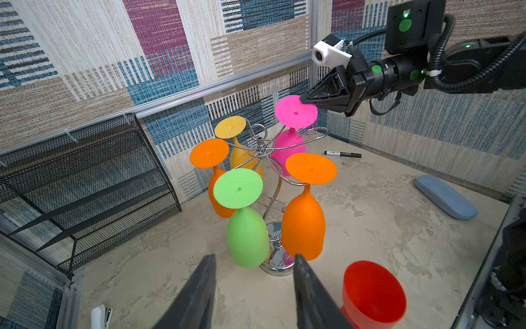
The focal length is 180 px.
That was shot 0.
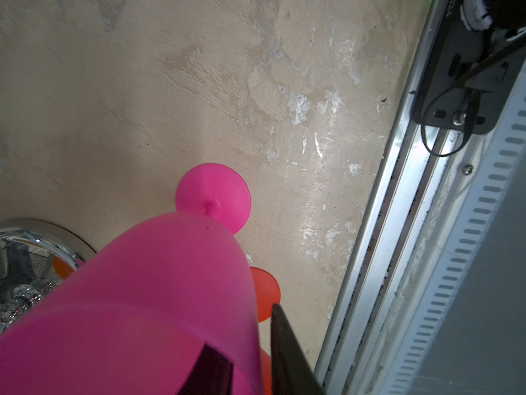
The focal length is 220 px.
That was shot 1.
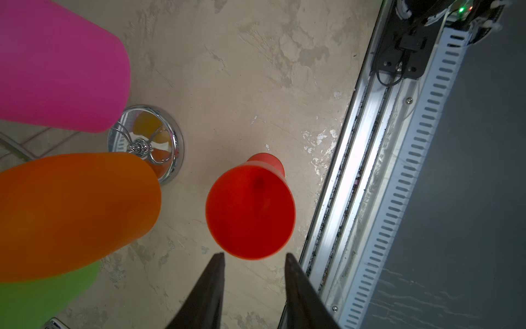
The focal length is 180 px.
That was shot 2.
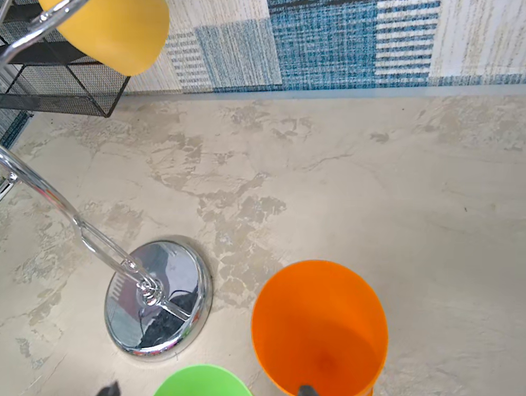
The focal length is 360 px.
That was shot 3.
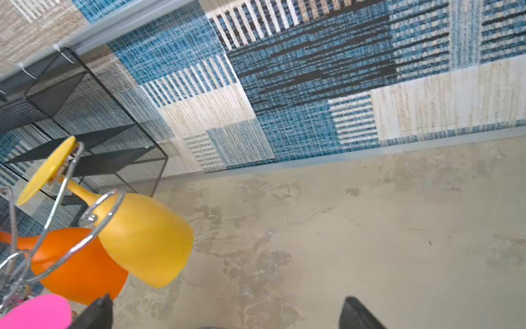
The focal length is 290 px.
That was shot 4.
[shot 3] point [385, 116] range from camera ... 52.0 centimeters.
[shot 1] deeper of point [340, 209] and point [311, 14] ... Point [340, 209].
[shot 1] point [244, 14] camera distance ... 17.1 centimeters.
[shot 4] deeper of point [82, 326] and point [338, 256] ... Point [338, 256].
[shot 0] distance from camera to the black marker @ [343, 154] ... 80.4 centimeters.
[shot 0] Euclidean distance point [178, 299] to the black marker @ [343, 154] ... 85.2 centimeters.
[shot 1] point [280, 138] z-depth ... 20.4 centimeters.
